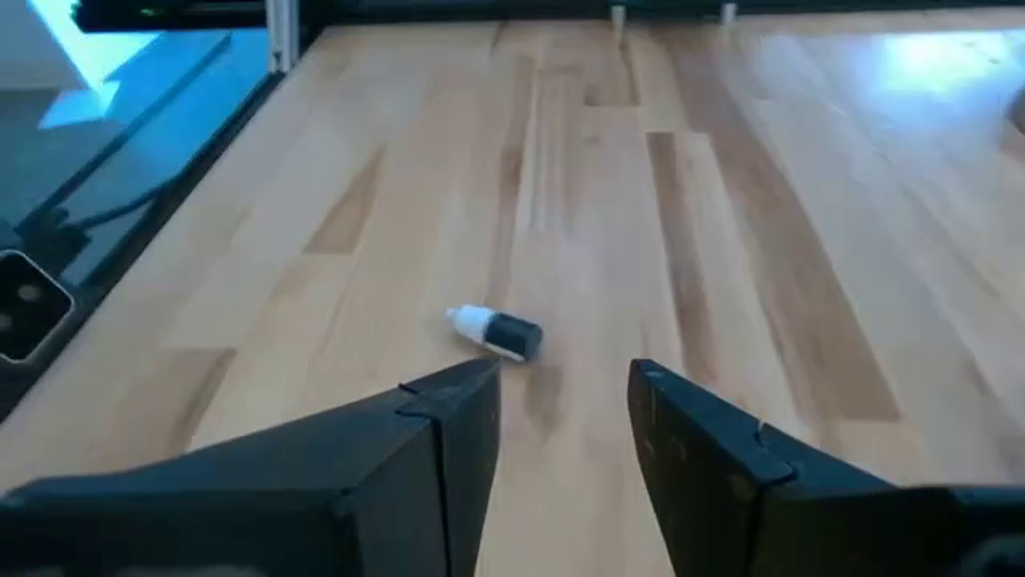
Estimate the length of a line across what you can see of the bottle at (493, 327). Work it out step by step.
Actual span ≈ 1.9 cm
Endpoints: (486, 349), (499, 311)
Span in pixels = √((499 − 486)² + (349 − 311)²) = 40 px
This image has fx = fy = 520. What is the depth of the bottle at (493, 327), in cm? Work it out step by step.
Depth = focal length × actual span / span in pixels = 520 × 1.9 / 40 = 24.7 cm
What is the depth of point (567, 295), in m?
0.272
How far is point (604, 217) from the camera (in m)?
0.314
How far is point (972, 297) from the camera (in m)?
0.259
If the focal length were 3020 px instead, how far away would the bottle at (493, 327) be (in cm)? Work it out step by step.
Depth = focal length × actual span / span in pixels = 3020 × 1.9 / 40 = 143.4 cm
